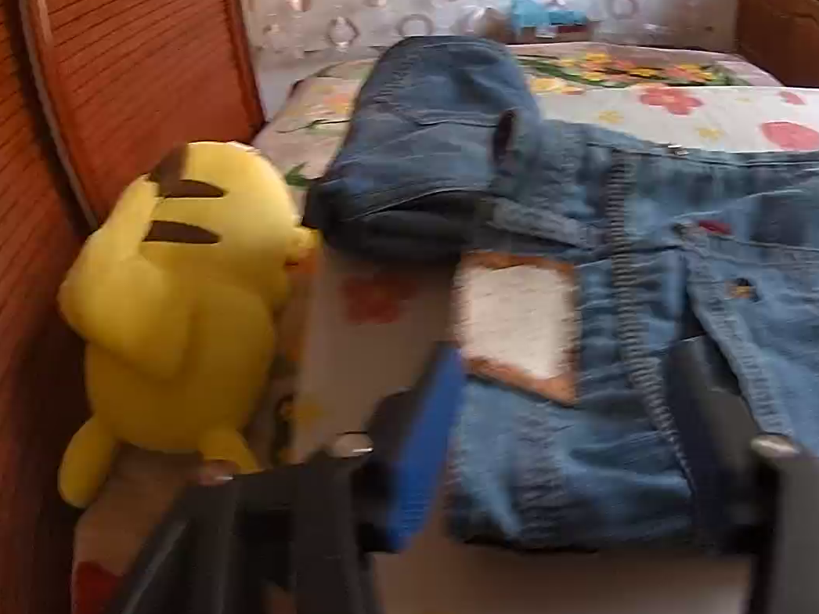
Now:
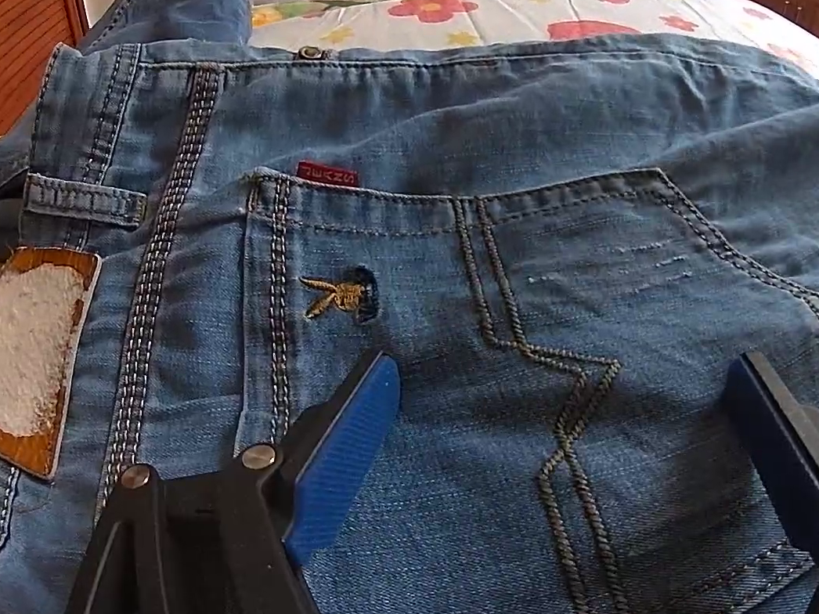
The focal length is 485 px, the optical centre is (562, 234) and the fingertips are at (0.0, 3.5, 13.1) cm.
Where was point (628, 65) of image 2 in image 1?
out of view
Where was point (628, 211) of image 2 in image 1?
out of view
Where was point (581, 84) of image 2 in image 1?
out of view
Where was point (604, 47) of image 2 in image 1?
out of view
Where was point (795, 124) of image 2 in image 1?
out of view
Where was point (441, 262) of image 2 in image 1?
[780, 279]
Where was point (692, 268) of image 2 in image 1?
out of view
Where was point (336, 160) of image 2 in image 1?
[715, 220]
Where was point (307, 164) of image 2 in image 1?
[703, 220]
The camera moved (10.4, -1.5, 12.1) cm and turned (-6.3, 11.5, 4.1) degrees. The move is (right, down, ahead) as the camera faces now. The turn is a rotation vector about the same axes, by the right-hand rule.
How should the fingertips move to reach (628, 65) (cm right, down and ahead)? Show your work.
Same point in image 1: out of view, so can't triangulate
Estimated depth ≈ 19.9 cm
Right of the camera ≈ 2.9 cm
Down from the camera ≈ -7.3 cm
Offset = (right, down, depth) − fingertips = (2.9, -7.3, 19.9) − (0.0, 3.5, 13.1) = (2.9, -10.8, 6.8) cm
Between the fingers? no
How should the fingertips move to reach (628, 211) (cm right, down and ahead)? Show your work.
Same point in image 1: out of view, so can't triangulate
Estimated depth ≈ 15.7 cm
Right of the camera = (x − centre x) × depth ÷ focal length = (628 − 562) × 15.7 ÷ 485 = 2.1 cm
Down from the camera = (y − centre y) × depth ÷ focal length = (211 − 234) × 15.7 ÷ 485 = -0.7 cm
Offset = (right, down, depth) − fingertips = (2.1, -0.7, 15.7) − (0.0, 3.5, 13.1) = (2.1, -4.2, 2.6) cm
Between the fingers? no
